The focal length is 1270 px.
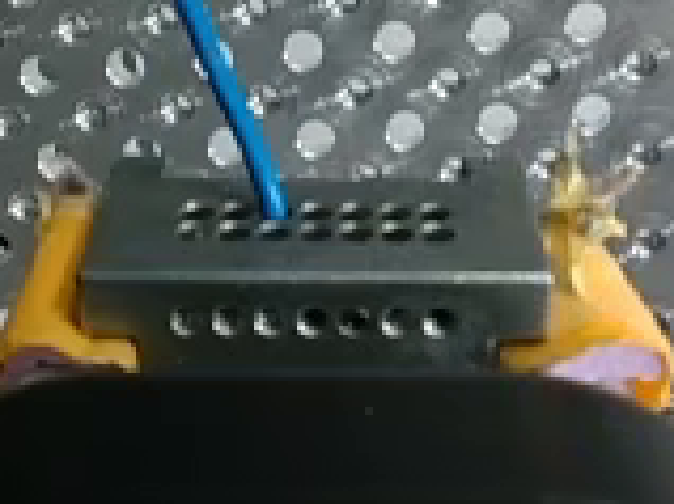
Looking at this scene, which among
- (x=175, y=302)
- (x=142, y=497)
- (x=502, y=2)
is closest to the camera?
(x=142, y=497)

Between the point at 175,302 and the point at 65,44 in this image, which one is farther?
the point at 65,44

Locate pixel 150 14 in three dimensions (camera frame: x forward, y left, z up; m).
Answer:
(0.275, 0.041, 0.052)

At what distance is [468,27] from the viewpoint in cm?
26.8

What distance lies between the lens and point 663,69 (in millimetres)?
267

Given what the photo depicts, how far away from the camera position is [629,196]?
278 mm

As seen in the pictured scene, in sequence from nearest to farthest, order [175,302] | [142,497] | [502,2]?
[142,497], [175,302], [502,2]

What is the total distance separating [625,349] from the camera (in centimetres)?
12.2

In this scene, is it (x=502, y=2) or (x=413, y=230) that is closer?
(x=413, y=230)

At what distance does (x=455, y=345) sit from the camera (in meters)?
0.121

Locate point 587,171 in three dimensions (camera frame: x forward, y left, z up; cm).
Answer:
(27.6, -5.4, 1.8)

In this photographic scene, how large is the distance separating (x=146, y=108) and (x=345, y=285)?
17.4 cm

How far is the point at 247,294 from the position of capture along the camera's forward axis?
0.119 m

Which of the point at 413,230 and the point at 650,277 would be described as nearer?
the point at 413,230

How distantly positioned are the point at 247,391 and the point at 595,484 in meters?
0.024

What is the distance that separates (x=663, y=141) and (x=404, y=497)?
0.686 feet

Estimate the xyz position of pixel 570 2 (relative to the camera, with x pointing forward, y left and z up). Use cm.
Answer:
(26.4, -4.9, 5.2)

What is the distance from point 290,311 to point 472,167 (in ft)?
0.545

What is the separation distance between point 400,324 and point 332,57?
0.161 m

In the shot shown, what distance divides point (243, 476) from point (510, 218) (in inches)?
2.11

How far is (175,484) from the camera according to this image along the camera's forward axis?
79mm

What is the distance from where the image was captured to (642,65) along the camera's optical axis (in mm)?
267

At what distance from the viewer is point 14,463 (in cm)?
8.1
